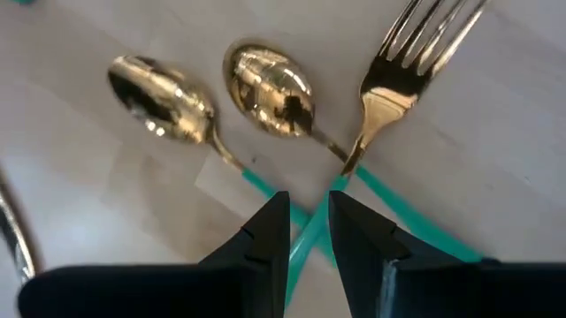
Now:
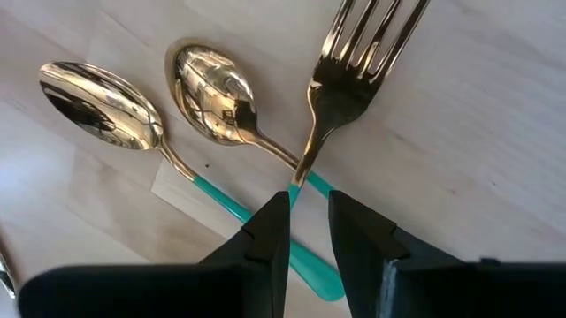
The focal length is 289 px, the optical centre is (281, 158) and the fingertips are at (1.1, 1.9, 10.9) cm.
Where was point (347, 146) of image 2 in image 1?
[395, 142]
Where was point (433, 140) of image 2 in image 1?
[475, 138]
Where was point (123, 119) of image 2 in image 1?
[180, 113]
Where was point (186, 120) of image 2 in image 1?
[241, 114]
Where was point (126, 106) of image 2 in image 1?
[184, 100]
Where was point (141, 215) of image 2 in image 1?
[180, 208]
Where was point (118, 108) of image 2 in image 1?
[177, 102]
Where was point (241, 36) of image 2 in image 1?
[299, 37]
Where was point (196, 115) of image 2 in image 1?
[251, 109]
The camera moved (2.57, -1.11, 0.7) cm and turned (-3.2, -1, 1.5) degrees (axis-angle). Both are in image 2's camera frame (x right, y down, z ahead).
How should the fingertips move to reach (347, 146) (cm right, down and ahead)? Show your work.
Match in image 1: (395, 142)
Lens distortion: small
Without the rotation = (395, 142) rotated by (3.2, 1, -1.5) degrees = (401, 122)
Parallax in x = 401 − 347 = 54 px
Pixels from centre = 401 − 281 = 120 px
Depth = (focal length × move right − pixels from centre × move ahead) ÷ parallax = (289 × 2.57 − 120 × 0.7) ÷ 54 = (742.73 − 84) ÷ 54 = 658.73 ÷ 54 = 12.2 cm
Right of the camera = (x − centre x) × depth ÷ focal length = (347 − 281) × 12.2 ÷ 289 = 2.8 cm
Down from the camera = (y − centre y) × depth ÷ focal length = (146 − 158) × 12.2 ÷ 289 = -0.5 cm
From the fingertips = (right, down, depth) − fingertips = (2.8, -0.5, 12.2) − (1.1, 1.9, 10.9) = (1.7, -2.4, 1.3) cm
Between the fingers? no
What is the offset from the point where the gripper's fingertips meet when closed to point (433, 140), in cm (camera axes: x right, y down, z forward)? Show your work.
Match in image 1: (475, 138)
Lens distortion: small
Without the rotation = (475, 138) rotated by (3.2, 1, -1.5) degrees = (483, 116)
Parallax in x = 483 − 433 = 50 px
Pixels from centre = 483 − 281 = 202 px
Depth = (focal length × move right − pixels from centre × move ahead) ÷ parallax = (289 × 2.57 − 202 × 0.7) ÷ 50 = (742.73 − 141.4) ÷ 50 = 601.33 ÷ 50 = 12.0 cm
Right of the camera = (x − centre x) × depth ÷ focal length = (433 − 281) × 12.0 ÷ 289 = 6.3 cm
Down from the camera = (y − centre y) × depth ÷ focal length = (140 − 158) × 12.0 ÷ 289 = -0.7 cm
From the fingertips = (right, down, depth) − fingertips = (6.3, -0.7, 12.0) − (1.1, 1.9, 10.9) = (5.2, -2.6, 1.1) cm
Between the fingers? no
